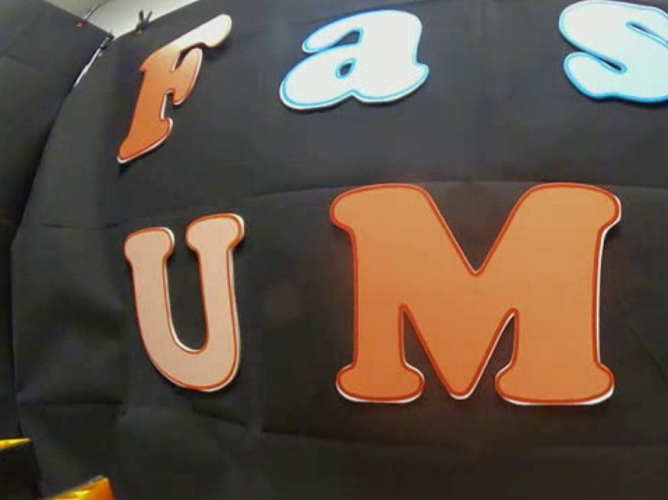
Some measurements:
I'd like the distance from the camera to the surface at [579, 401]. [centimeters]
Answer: Close to 40.9 centimeters.
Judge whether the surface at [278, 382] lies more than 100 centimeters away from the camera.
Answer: no
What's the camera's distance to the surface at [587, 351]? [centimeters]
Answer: Looks like 40.9 centimeters.
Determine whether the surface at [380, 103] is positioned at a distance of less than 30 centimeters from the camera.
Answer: no
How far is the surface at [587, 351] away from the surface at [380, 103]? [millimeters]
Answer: Just about 428 millimeters.
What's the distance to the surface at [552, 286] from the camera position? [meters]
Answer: It's about 0.431 meters away.
